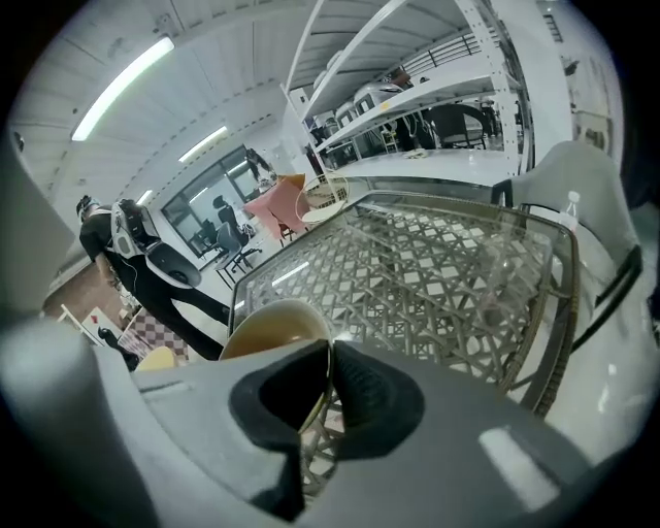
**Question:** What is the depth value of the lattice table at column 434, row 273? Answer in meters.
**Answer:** 0.22

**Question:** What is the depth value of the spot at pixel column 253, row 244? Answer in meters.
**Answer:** 3.41

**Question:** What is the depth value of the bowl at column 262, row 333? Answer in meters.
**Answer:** 0.15

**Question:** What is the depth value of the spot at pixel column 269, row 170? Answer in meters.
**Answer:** 2.19

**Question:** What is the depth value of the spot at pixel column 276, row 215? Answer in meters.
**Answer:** 1.58

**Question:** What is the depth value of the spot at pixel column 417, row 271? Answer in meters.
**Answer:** 0.23

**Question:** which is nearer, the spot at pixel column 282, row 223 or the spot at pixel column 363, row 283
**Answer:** spot at pixel column 363, row 283

